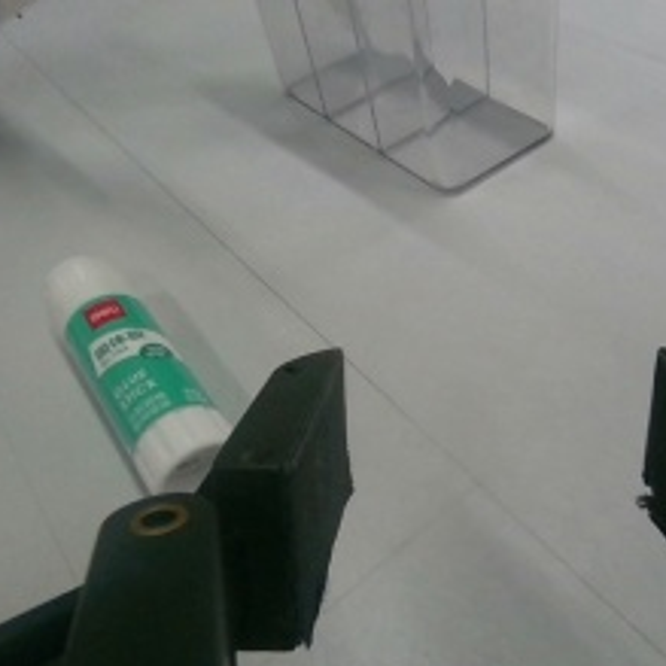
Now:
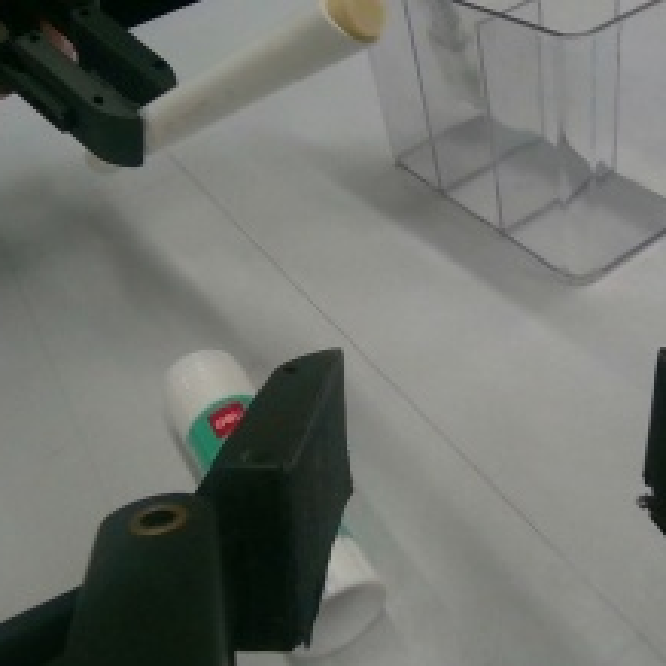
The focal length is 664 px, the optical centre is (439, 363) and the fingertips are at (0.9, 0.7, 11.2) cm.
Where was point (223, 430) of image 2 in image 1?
[98, 324]
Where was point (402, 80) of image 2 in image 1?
[283, 13]
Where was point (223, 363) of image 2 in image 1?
[103, 270]
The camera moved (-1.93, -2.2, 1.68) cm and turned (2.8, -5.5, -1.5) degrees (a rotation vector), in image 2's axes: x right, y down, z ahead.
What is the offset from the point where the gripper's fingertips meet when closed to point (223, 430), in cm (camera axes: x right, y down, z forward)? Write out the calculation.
Same point in image 1: (98, 324)
Lens distortion: small
Without the rotation = (98, 324) rotated by (-2.8, 5.5, 1.5) degrees = (176, 350)
Shift in y = 350 − 430 = -80 px
Pixels from centre = 350 − 363 = -13 px
Depth = (focal length × move down − pixels from centre × move ahead) / shift = (664 × (-2.2) − (-13) × 1.68) / (-80) = (-1460.8 − (-21.84)) / (-80) = -1438.96 / (-80) = 18.0 cm
Right of the camera = (x − centre x) × depth / focal length = (223 − 439) × 18.0 / 664 = -5.9 cm
Down from the camera = (y − centre y) × depth / focal length = (430 − 363) × 18.0 / 664 = 1.8 cm
Offset = (right, down, depth) − fingertips = (-5.9, 1.8, 18.0) − (0.9, 0.7, 11.2) = (-6.8, 1.1, 6.8) cm
Between the fingers? no
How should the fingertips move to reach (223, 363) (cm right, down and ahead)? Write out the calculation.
Same point in image 1: (103, 270)
Lens distortion: small
Without the rotation = (103, 270) rotated by (-2.8, 5.5, 1.5) degrees = (183, 299)
Shift in y = 299 − 363 = -64 px
Pixels from centre = 299 − 363 = -64 px
Depth = (focal length × move down − pixels from centre × move ahead) / shift = (664 × (-2.2) − (-64) × 1.68) / (-64) = (-1460.8 − (-107.52)) / (-64) = -1353.28 / (-64) = 21.1 cm
Right of the camera = (x − centre x) × depth / focal length = (223 − 439) × 21.1 / 664 = -6.9 cm
Down from the camera = (y − centre y) × depth / focal length = (363 − 363) × 21.1 / 664 = 0.0 cm
Offset = (right, down, depth) − fingertips = (-6.9, 0.0, 21.1) − (0.9, 0.7, 11.2) = (-7.8, -0.7, 9.9) cm
Between the fingers? no
